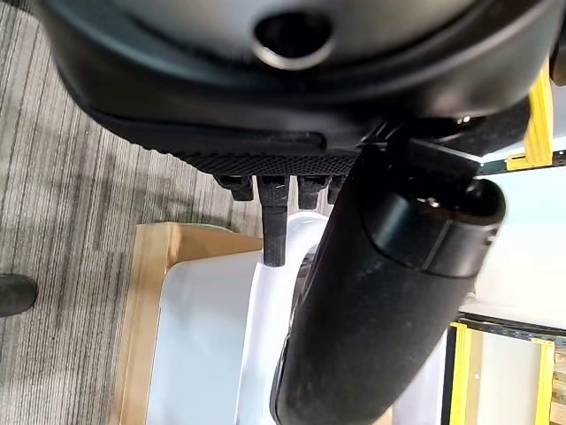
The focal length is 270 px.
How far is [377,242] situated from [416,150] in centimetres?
2.3

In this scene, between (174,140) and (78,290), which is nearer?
(174,140)

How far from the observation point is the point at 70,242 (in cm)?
46.2

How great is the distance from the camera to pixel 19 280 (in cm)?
41.1

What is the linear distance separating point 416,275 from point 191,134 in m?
0.061

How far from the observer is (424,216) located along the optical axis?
2.22 inches

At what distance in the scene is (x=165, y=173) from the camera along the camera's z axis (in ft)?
1.837

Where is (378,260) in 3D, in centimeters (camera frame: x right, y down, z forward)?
(1.9, 0.9, 6.2)

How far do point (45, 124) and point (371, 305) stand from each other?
0.604 m

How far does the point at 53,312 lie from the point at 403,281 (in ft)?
1.959

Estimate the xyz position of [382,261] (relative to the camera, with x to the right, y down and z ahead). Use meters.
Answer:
(0.020, 0.009, 0.062)

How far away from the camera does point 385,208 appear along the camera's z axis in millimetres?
60

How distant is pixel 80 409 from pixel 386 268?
0.659m

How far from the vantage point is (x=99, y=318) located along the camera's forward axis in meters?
0.489

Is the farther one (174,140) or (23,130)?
(23,130)

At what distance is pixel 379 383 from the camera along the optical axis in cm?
7.6

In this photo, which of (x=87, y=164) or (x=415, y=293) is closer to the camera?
(x=415, y=293)

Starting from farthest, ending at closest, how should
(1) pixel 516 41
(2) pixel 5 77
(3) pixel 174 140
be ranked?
1. (2) pixel 5 77
2. (3) pixel 174 140
3. (1) pixel 516 41

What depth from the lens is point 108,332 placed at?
0.497 m

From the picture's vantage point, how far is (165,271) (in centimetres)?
45.9

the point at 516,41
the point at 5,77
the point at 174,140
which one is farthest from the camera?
the point at 5,77

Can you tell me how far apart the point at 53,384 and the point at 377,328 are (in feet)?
2.054

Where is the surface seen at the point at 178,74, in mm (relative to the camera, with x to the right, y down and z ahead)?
(-22, -28, 50)
